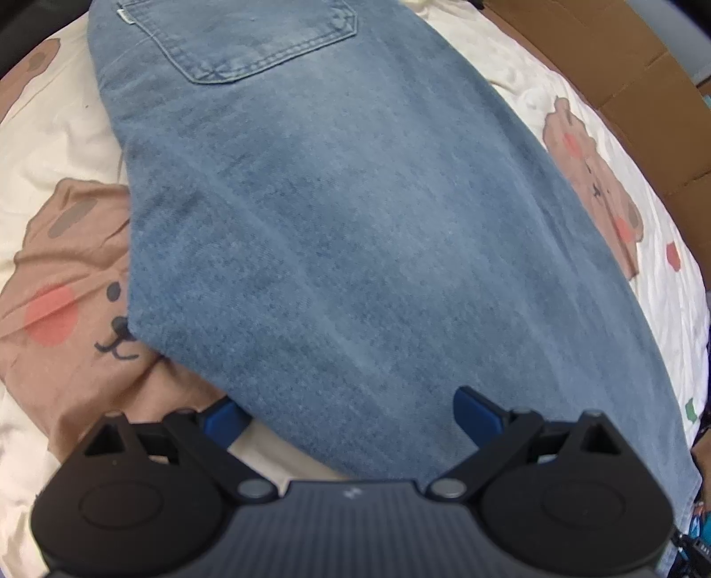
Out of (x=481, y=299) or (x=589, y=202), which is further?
(x=589, y=202)

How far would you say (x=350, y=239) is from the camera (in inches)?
6.49

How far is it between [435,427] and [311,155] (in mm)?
160

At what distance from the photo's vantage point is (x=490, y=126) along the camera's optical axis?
0.22m

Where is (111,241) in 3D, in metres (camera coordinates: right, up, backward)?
(-0.128, 0.036, -0.135)

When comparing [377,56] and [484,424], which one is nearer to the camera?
[484,424]

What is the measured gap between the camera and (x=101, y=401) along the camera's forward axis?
11.8 cm

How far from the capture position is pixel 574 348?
20.5 centimetres

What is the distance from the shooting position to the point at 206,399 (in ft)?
0.46

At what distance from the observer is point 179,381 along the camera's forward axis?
0.14 meters

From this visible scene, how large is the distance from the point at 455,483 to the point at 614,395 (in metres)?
0.25

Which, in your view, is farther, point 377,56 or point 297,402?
point 377,56

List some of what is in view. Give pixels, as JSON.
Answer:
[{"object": "bear-print bedsheet", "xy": [58, 133]}]

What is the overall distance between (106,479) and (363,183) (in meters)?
0.17

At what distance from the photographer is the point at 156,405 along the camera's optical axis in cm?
12.9

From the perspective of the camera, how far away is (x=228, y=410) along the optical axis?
0.12 meters

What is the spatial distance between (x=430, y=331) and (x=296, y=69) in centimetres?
18.6

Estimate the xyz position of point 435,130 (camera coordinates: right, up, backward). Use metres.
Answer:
(0.055, 0.124, -0.197)
